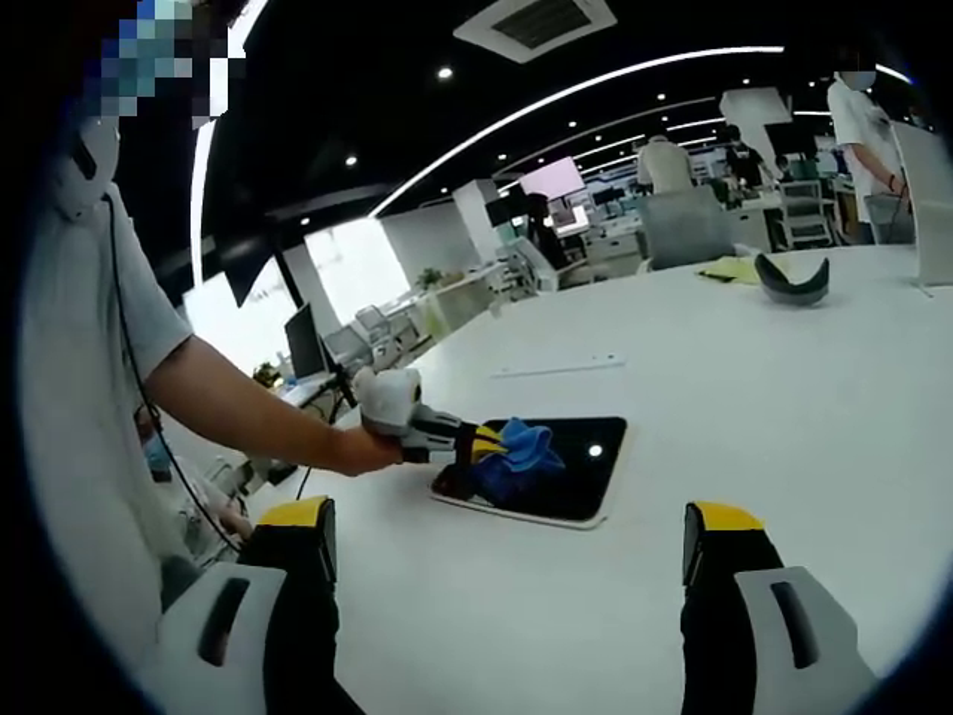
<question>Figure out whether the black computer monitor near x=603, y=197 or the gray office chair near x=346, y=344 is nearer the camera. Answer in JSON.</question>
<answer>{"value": "gray office chair"}</answer>
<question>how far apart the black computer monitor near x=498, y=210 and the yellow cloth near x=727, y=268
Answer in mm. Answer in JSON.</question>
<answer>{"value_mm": 3616}</answer>
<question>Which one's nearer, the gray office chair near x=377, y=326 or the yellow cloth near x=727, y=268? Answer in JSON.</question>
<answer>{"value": "yellow cloth"}</answer>
